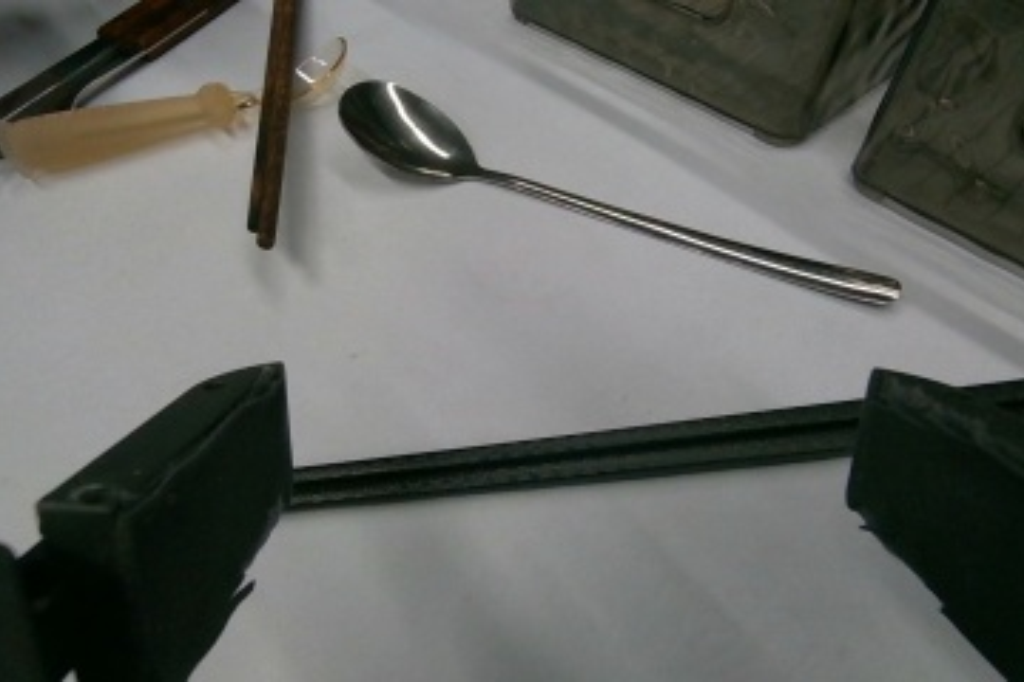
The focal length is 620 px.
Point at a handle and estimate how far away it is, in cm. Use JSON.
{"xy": [64, 140], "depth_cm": 22.7}
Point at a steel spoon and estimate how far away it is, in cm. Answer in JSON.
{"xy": [402, 132], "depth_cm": 20.4}
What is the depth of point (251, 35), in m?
0.284
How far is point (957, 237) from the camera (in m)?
0.178
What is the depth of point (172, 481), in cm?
6.2
